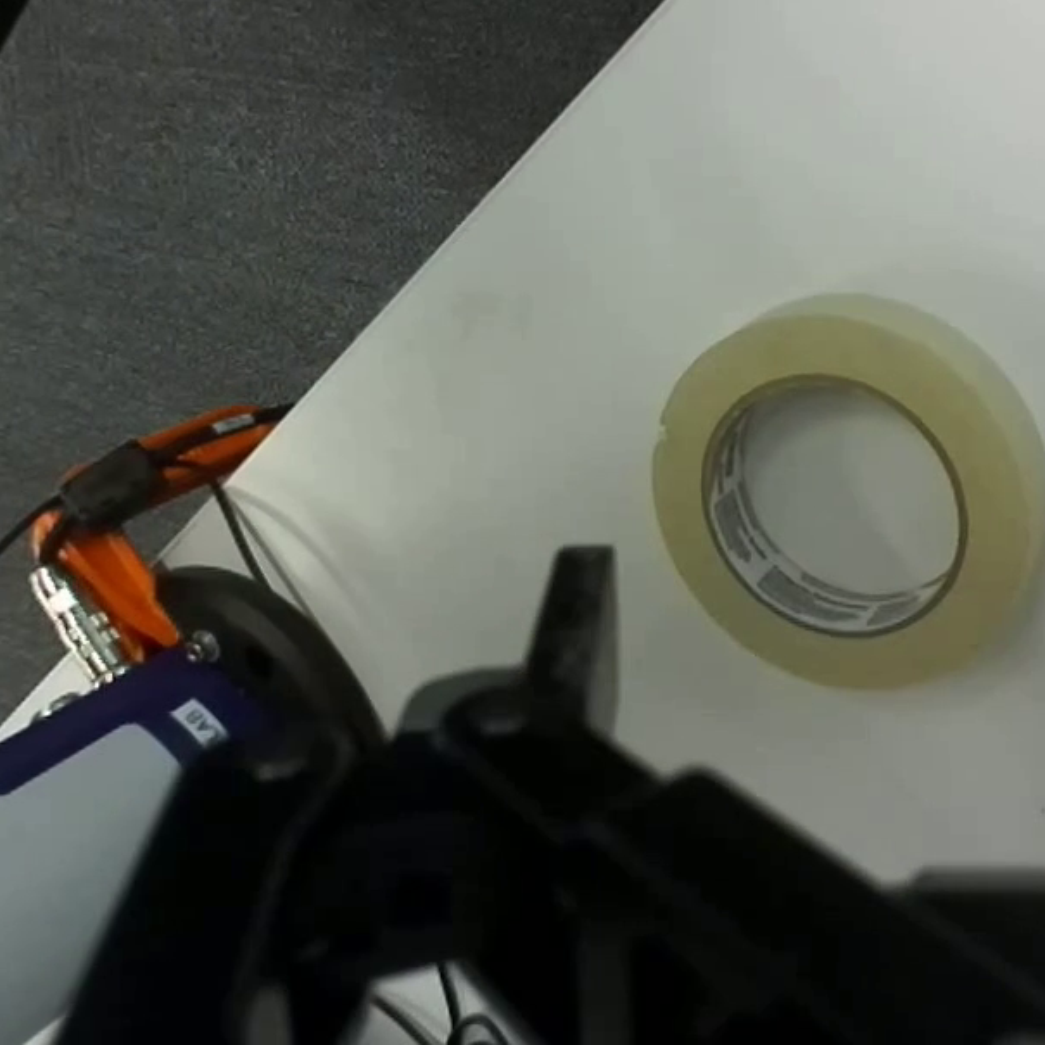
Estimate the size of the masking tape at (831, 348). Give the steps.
Physical size ≈ 11.9 cm
Edge pixels: (778, 311), (929, 679)
Apparent size = √((929 − 778)² + (679 − 311)²) = 398 px
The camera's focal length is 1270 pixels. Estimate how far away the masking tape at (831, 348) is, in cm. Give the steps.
Distance from the camera = focal length × physical size ÷ apparent size = 1270 × 11.9 ÷ 398 = 38.0 cm
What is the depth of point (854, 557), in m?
0.388
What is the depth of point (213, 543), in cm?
52.4
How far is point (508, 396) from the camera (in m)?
0.429
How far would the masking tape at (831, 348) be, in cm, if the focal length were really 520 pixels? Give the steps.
Distance from the camera = focal length × physical size ÷ apparent size = 520 × 11.9 ÷ 398 = 15.5 cm
